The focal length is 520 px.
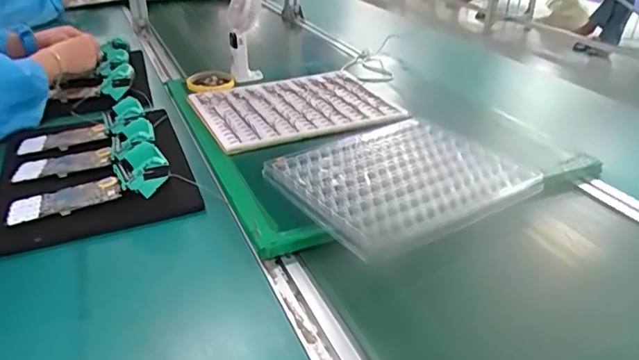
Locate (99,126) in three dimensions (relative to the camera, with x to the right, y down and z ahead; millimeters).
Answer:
(-379, -93, 900)

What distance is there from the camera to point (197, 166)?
2.605 feet

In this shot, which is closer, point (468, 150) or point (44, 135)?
point (468, 150)

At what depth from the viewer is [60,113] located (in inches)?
40.75

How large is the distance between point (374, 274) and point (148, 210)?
0.31m

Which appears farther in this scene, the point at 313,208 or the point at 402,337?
the point at 313,208

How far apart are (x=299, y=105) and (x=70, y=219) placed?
44.4cm

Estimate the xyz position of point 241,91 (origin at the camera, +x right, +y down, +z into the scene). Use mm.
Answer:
(-156, -177, 1039)

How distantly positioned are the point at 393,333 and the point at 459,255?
0.11 metres

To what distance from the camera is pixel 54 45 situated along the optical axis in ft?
4.06

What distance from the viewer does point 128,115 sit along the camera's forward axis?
85.9cm

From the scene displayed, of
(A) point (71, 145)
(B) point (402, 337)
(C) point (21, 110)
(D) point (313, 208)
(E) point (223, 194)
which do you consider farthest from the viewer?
(C) point (21, 110)

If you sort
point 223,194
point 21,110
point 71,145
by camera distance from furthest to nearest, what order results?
point 21,110, point 71,145, point 223,194

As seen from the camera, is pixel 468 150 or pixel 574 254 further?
pixel 468 150

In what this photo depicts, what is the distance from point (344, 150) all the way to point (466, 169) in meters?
0.17

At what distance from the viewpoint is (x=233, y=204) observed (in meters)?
0.68

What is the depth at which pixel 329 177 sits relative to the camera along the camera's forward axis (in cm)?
68.7

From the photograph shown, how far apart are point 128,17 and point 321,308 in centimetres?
221.6

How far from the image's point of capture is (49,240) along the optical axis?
0.64m

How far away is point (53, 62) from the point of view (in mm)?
1116

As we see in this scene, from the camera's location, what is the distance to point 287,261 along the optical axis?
0.58 meters

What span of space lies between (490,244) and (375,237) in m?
0.13

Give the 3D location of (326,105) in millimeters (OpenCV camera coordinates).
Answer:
(12, -135, 953)
